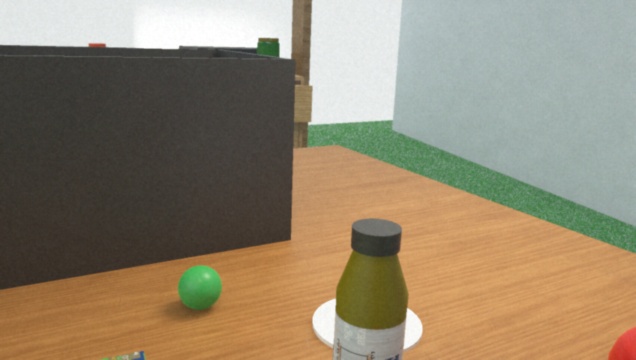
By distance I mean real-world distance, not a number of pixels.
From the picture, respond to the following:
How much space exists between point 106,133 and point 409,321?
0.340 metres

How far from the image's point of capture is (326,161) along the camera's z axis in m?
1.067

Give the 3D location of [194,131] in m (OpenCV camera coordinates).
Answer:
(-0.131, -0.052, 0.560)

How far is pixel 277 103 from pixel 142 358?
1.092 ft

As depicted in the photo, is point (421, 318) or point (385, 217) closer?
point (421, 318)

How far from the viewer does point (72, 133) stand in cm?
50.2

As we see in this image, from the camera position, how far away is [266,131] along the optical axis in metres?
0.601

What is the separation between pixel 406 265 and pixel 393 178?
1.233 ft

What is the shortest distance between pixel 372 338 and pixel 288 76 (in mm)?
362

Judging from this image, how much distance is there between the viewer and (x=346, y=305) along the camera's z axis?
313 mm

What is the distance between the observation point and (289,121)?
2.011 ft

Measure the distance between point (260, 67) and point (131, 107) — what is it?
0.144 meters

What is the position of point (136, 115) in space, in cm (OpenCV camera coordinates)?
(-18.2, -6.4, 52.7)

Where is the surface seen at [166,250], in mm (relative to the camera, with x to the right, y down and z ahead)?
(-167, 78, 578)

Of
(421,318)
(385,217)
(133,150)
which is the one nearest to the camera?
(421,318)

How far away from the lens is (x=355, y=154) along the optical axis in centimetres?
113.8

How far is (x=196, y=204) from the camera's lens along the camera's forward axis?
582 mm

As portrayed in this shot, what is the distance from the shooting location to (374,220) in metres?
0.327

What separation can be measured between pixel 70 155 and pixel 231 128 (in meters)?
0.164

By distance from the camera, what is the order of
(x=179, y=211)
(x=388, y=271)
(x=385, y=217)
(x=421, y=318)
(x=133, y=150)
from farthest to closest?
(x=385, y=217) > (x=179, y=211) > (x=133, y=150) > (x=421, y=318) > (x=388, y=271)

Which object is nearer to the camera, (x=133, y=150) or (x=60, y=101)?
(x=60, y=101)

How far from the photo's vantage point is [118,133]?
522mm

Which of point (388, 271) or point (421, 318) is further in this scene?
point (421, 318)
